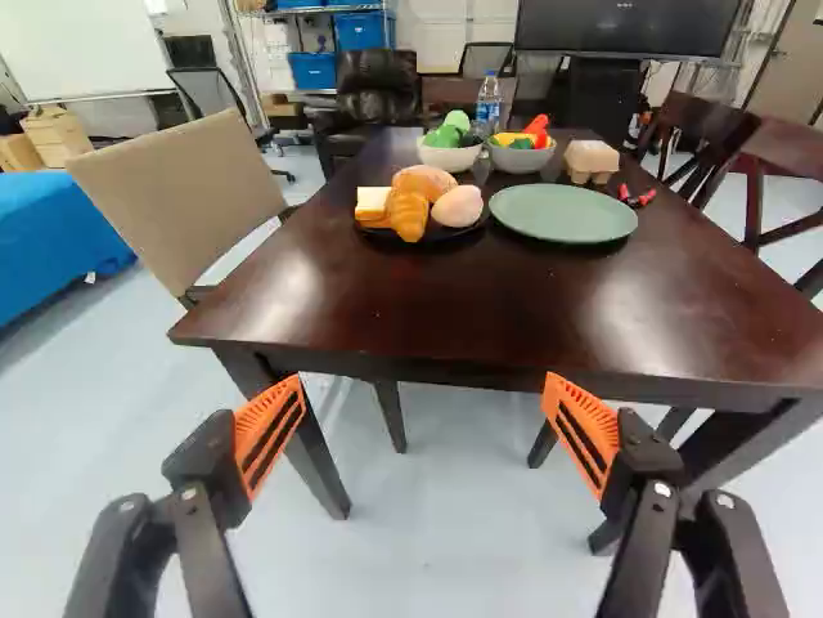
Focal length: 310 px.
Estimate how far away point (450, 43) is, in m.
3.112
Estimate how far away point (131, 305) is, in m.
1.599
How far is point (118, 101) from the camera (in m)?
3.714
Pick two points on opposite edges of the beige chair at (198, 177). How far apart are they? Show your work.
True size ≈ 39.4 cm
Edges: (123, 240), (251, 134)
Apparent size = √((251 - 123)² + (240 - 134)²) = 166 px
